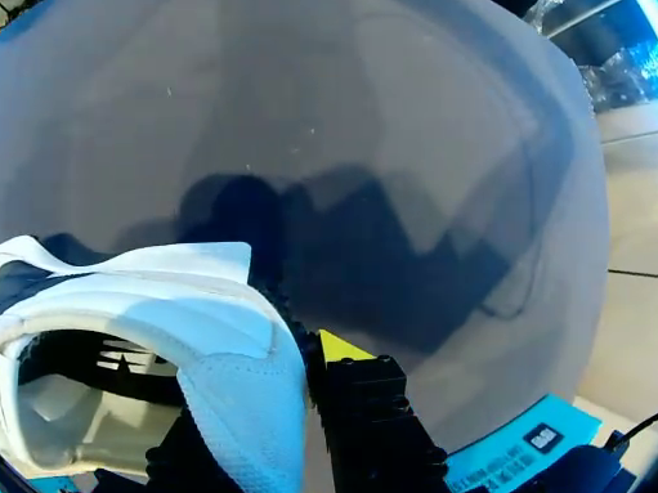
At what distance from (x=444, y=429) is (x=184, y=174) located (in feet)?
1.179

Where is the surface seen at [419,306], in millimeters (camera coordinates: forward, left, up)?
(215, -75, -50)

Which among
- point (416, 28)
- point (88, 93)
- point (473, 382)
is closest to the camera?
point (88, 93)

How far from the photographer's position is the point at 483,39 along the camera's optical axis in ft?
0.751

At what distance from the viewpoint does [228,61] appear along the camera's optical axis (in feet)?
0.544

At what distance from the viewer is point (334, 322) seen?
0.648 ft

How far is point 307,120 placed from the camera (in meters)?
0.184

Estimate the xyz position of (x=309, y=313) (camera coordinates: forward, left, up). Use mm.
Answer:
(192, 13, -48)

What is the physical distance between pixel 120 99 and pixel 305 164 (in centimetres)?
16.4

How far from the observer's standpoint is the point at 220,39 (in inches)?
6.38

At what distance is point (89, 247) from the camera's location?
14.9 centimetres

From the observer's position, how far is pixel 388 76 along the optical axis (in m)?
0.198

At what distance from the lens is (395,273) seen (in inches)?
8.15

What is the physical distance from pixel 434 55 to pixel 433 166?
123mm

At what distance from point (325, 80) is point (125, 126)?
16.2cm

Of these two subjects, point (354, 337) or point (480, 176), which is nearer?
point (354, 337)

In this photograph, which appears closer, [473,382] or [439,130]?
[439,130]

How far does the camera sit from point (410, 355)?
0.216 m

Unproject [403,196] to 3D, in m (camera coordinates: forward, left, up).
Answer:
(0.205, -0.059, 0.038)

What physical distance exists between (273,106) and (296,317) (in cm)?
15.5

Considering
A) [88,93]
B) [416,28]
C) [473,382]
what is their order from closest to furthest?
1. [88,93]
2. [416,28]
3. [473,382]

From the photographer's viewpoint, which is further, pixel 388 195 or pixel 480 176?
pixel 480 176

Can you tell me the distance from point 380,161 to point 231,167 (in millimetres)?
111
